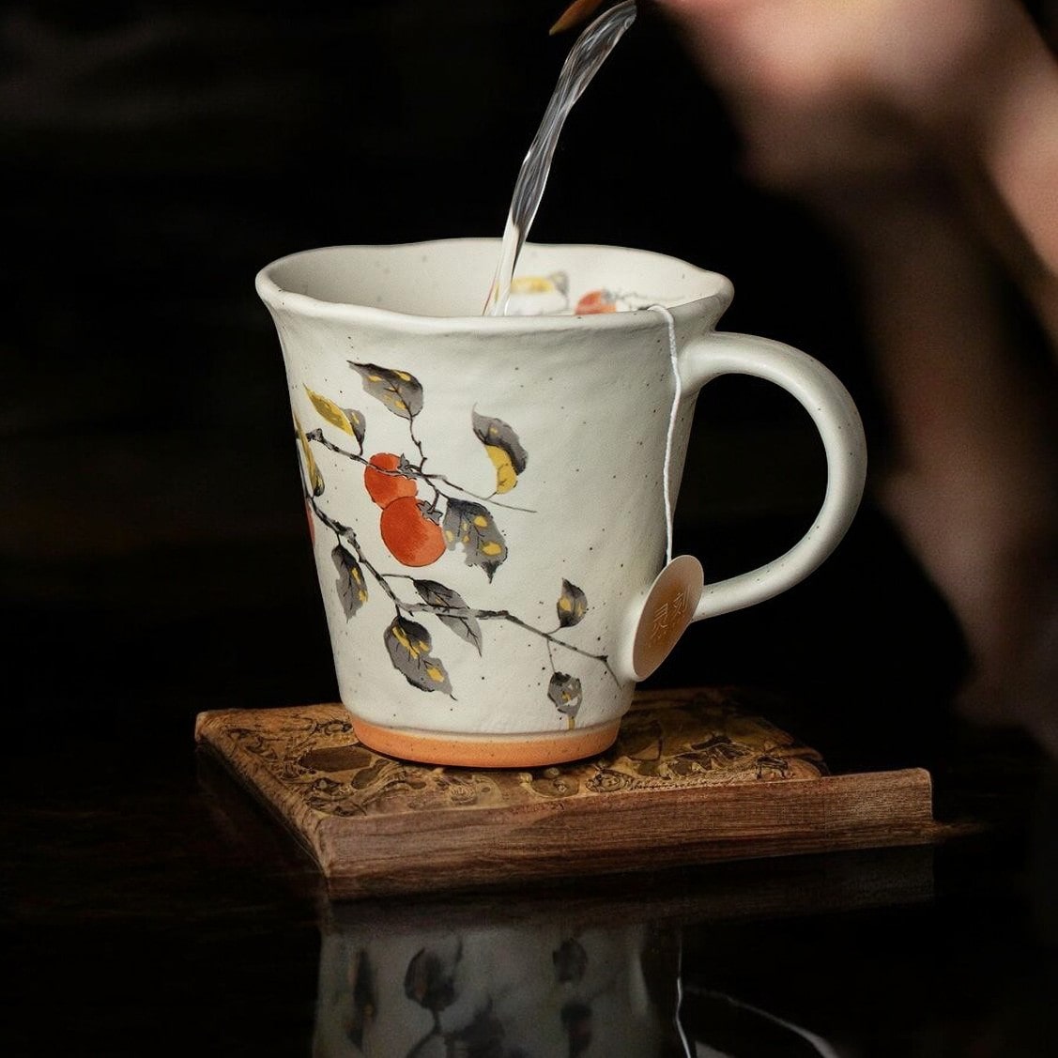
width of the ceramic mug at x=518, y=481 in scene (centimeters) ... 10.5
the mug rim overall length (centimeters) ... 9.3
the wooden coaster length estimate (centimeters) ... 14.8
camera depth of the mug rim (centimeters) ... 60.4
